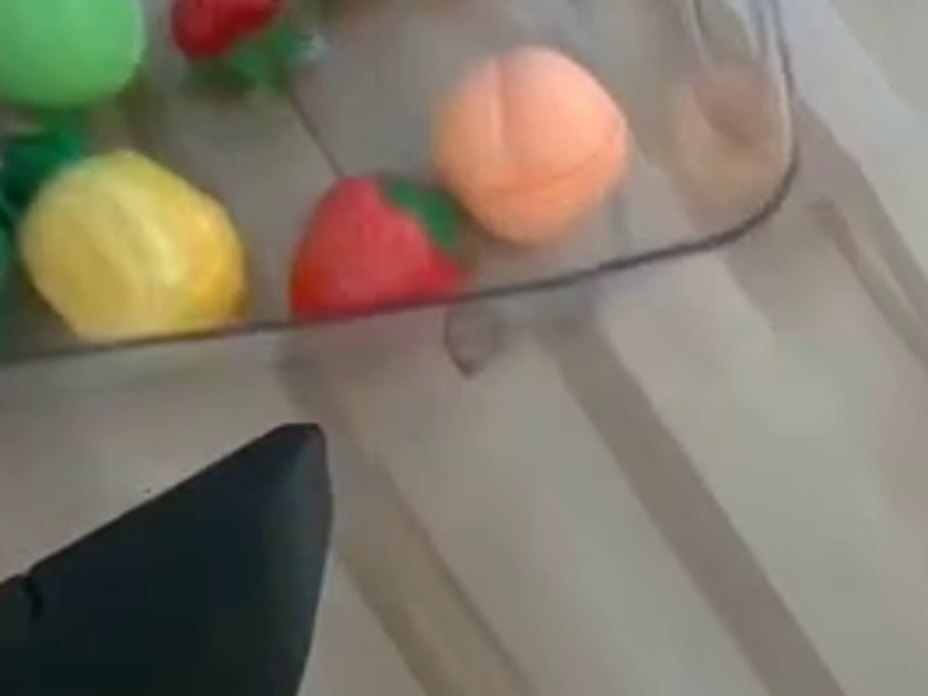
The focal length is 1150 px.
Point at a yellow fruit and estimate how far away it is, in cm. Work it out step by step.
Pixel: (134, 267)
Edge pixels: (19, 244), (239, 244)
Apparent size = 239 − 19 = 220 px
Physical size ≈ 5.3 cm
Distance = focal length × physical size / apparent size = 1150 × 5.3 / 220 = 27.7 cm
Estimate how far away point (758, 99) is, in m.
0.38
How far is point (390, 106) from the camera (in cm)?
34.9
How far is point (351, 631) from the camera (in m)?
0.31
